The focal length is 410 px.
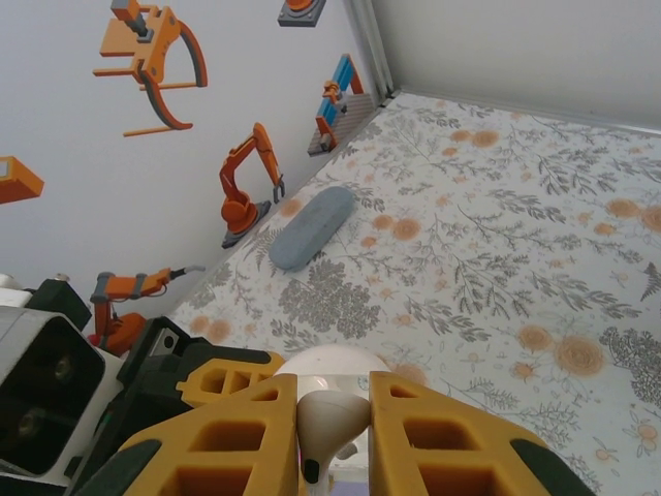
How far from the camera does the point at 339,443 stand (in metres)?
0.09

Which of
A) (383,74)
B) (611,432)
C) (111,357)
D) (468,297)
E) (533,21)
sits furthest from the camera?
(383,74)

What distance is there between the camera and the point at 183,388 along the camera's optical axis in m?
0.17

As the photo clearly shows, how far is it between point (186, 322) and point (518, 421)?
1.531ft

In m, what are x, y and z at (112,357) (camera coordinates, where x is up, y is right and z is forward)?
(-0.050, -0.099, 0.183)

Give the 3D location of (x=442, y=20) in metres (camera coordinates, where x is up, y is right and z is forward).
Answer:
(0.388, 0.190, 0.691)

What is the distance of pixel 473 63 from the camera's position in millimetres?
709

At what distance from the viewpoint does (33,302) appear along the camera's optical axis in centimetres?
14.3

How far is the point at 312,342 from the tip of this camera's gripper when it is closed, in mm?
433

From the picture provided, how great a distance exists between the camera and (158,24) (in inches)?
21.54

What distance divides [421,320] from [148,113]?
18.74 inches

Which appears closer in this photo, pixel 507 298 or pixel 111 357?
pixel 111 357

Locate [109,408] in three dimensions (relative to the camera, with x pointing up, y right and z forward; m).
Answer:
(-0.069, -0.095, 0.173)

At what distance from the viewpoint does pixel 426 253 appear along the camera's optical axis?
1.767 ft

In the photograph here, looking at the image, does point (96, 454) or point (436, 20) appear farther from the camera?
point (436, 20)

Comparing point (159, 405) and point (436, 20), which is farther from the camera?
point (436, 20)

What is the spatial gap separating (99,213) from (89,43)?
224 millimetres

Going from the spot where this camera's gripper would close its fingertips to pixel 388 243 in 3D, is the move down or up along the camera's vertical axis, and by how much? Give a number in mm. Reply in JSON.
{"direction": "up", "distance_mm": 39}

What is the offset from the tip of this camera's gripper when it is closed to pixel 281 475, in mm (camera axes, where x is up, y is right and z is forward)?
(2, -8, -36)

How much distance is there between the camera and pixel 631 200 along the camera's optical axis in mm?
478

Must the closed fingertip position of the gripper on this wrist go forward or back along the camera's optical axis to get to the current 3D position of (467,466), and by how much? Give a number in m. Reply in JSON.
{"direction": "back", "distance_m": 0.035}

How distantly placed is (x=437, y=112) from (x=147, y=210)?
1.697ft

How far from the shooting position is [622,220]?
46.6 centimetres

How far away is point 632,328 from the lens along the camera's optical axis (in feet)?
1.29

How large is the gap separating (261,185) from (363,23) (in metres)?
0.35

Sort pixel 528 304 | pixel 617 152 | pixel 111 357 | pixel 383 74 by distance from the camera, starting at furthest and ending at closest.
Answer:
pixel 383 74 → pixel 617 152 → pixel 528 304 → pixel 111 357
